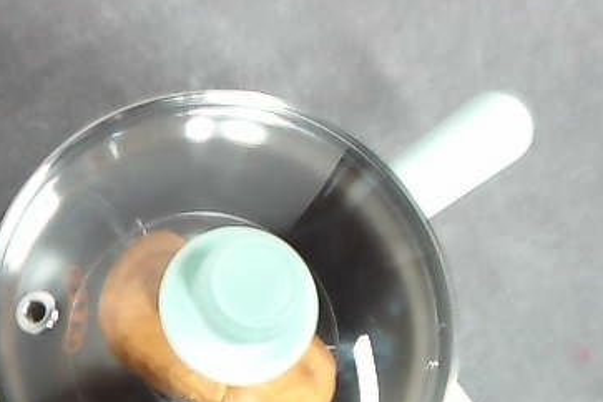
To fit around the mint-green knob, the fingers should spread 0.047 m.
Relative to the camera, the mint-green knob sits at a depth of 0.209 m.
